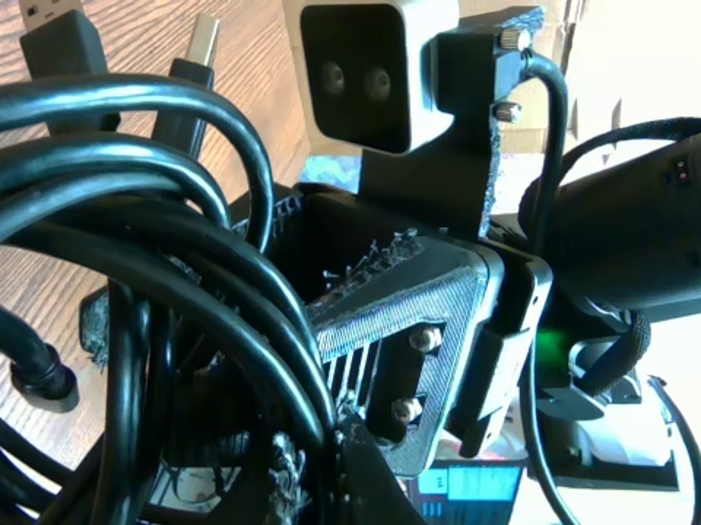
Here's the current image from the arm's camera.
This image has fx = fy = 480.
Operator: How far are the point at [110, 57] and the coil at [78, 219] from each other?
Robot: 38.8 cm
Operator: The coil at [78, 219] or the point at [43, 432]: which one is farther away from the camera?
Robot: the point at [43, 432]
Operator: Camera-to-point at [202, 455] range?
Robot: 9.2 cm
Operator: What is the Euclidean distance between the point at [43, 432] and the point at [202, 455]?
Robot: 32.1 cm
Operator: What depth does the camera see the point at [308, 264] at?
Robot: 16.7 cm
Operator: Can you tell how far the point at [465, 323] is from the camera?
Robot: 12.0 cm
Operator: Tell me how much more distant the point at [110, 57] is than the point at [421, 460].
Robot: 25.7 cm
